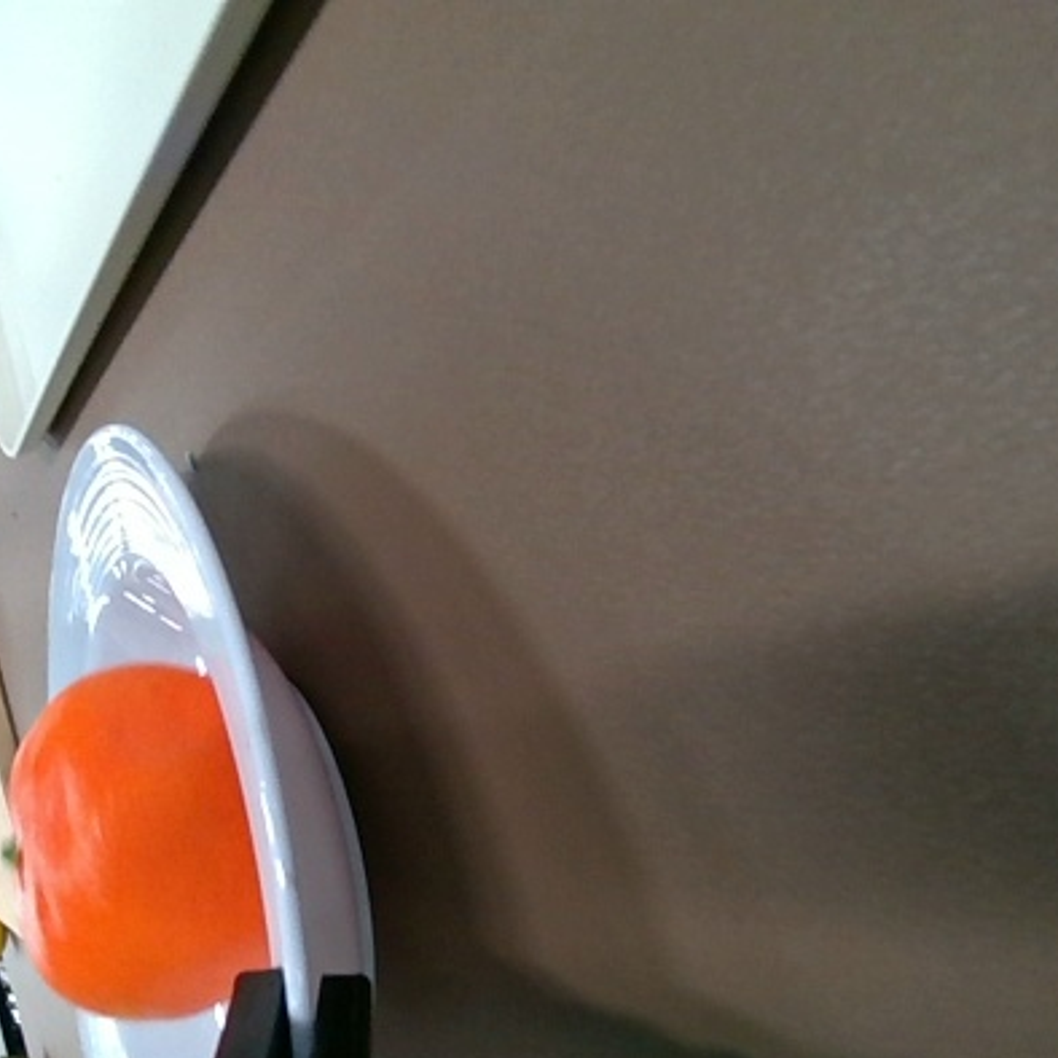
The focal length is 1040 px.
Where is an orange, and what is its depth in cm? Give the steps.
Position in the image: (143, 925)
Edge pixels: (102, 673), (157, 1015)
Apparent size = sqrt((157 - 102)**2 + (1015 - 673)**2) = 346 px
Real size ~ 6.6 cm
Distance from the camera = focal length * real size / apparent size = 1040 * 6.6 / 346 = 19.8 cm
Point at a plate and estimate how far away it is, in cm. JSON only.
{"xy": [138, 575], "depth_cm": 23.7}
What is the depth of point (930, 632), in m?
0.098
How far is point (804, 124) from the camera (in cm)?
9.8
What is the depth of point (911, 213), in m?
0.091
